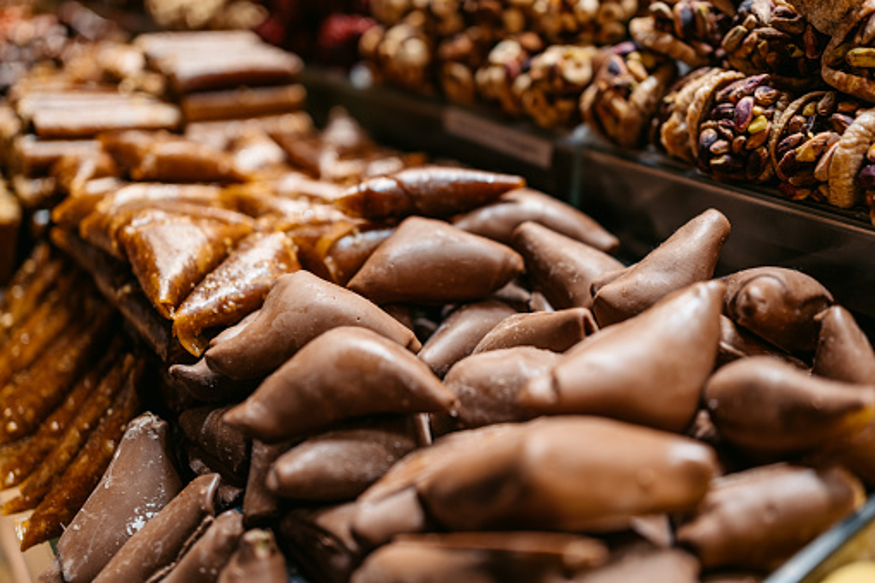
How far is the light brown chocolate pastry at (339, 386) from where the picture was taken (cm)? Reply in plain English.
From where the picture was taken, the light brown chocolate pastry at (339, 386) is about 30.8 cm away.
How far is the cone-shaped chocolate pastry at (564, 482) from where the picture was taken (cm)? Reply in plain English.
From where the picture was taken, the cone-shaped chocolate pastry at (564, 482) is about 25.0 cm away.
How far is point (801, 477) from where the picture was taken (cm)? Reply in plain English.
From where the picture was taken, point (801, 477) is about 27.7 cm away.
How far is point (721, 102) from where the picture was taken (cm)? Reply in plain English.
From where the picture was taken, point (721, 102) is about 38.7 cm away.
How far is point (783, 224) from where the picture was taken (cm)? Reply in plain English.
From where the picture was taken, point (783, 224) is about 37.8 cm away.
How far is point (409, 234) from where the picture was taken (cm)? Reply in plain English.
From where the picture was taken, point (409, 234) is about 39.9 cm away.
